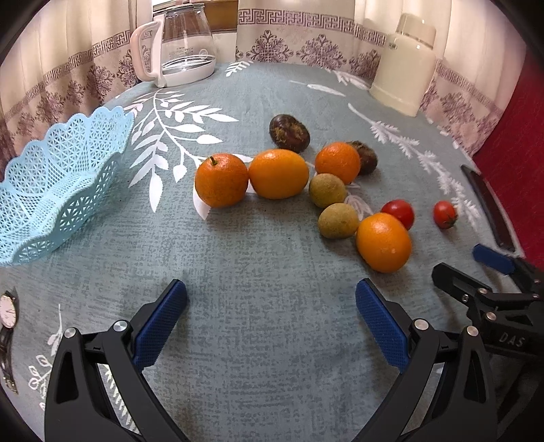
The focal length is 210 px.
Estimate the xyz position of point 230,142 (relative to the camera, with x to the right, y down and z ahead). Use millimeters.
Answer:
(-41, -83, 203)

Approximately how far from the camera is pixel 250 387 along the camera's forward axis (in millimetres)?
84

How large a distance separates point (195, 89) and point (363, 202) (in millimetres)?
333

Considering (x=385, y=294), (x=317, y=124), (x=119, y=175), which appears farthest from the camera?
(x=317, y=124)

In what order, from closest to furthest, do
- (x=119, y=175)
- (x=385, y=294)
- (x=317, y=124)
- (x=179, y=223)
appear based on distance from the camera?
(x=385, y=294)
(x=179, y=223)
(x=119, y=175)
(x=317, y=124)

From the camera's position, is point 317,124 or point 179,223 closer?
point 179,223

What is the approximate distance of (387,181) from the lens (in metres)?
0.19

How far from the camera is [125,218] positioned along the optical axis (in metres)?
0.14

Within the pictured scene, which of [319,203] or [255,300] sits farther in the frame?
[319,203]

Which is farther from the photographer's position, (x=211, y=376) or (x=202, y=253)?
(x=202, y=253)

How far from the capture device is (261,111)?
0.25m

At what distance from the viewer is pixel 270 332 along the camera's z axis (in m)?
0.10

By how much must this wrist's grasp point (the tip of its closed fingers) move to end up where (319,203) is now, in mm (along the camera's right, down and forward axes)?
(36, -49, 18)

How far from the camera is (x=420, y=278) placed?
0.410ft

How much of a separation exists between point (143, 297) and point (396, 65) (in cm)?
52.6

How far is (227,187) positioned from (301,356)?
11.3cm

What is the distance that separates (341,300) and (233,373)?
7.5 centimetres

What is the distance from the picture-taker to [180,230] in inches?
5.39

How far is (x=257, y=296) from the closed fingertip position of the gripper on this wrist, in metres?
0.02

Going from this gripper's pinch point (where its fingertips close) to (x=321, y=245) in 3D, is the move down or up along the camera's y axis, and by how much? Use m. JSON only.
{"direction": "up", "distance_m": 0.019}

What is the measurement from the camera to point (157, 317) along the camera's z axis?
76 mm

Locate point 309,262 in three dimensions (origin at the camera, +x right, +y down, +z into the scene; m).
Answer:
(0.025, 0.025, 0.130)

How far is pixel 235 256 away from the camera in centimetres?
12.8

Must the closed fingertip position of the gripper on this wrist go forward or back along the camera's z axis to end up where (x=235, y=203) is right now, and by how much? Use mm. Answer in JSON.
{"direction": "forward", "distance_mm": 25}

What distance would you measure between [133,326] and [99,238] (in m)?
0.10

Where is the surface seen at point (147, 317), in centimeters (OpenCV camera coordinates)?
(-5.2, 4.0, 7.2)

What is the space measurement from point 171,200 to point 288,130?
122 mm
